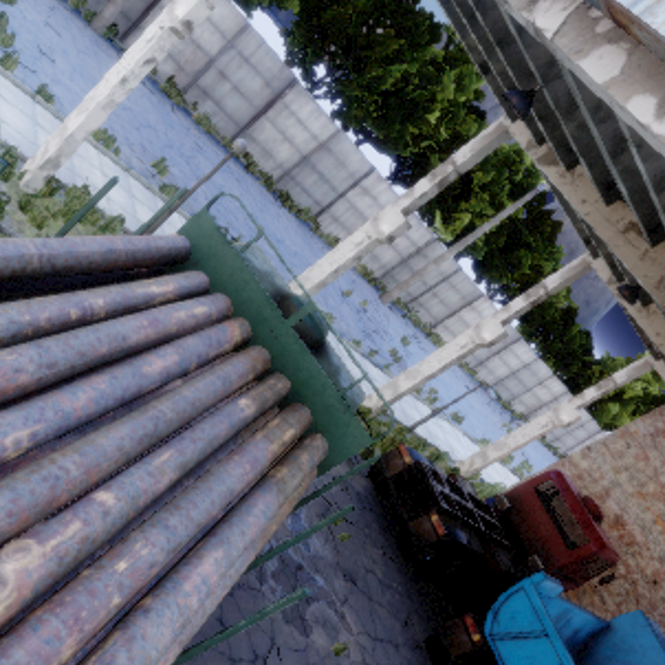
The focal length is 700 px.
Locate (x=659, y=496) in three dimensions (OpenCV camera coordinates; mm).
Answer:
(10345, 5493, 24803)

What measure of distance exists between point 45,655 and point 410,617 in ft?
47.5

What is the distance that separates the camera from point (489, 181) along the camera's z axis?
135 ft

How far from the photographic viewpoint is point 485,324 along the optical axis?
71.8 ft

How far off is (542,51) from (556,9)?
4.27 metres

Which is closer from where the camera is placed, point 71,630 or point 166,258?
point 71,630

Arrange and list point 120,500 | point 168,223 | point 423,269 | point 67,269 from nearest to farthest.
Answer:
point 120,500 < point 67,269 < point 168,223 < point 423,269

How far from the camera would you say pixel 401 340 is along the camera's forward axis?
114 ft

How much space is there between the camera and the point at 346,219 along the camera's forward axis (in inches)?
1372

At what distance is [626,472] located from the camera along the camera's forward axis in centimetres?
2566

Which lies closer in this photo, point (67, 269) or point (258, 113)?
point (67, 269)

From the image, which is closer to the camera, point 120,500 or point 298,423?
point 120,500

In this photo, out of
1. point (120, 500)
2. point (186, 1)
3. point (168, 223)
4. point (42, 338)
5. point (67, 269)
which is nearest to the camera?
point (120, 500)

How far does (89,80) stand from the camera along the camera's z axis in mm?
20333

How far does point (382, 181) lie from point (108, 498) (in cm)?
3095

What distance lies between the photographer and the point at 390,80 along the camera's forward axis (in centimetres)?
3534

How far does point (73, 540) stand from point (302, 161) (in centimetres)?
2900

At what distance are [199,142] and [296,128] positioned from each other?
17.2 feet

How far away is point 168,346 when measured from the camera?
6166mm

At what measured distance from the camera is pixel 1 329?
171 inches

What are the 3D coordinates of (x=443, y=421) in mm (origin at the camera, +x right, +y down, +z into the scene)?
(4610, 4055, 32098)

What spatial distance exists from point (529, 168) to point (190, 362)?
124 feet

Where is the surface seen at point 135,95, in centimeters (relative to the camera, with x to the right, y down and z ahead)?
(-661, -771, 2323)
